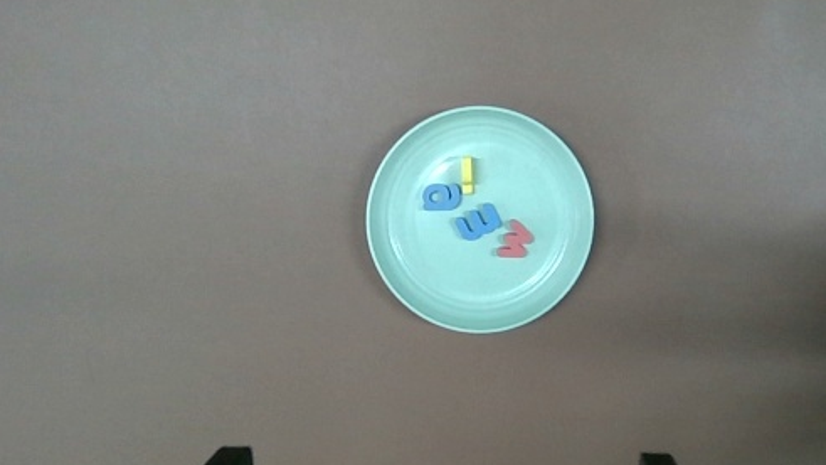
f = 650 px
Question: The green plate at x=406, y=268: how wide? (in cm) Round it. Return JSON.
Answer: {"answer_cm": 20}

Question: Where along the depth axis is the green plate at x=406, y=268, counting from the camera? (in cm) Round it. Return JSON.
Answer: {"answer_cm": 59}

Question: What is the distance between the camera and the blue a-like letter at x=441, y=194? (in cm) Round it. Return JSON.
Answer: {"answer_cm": 58}

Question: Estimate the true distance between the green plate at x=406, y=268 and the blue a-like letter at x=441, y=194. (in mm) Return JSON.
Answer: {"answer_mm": 75}

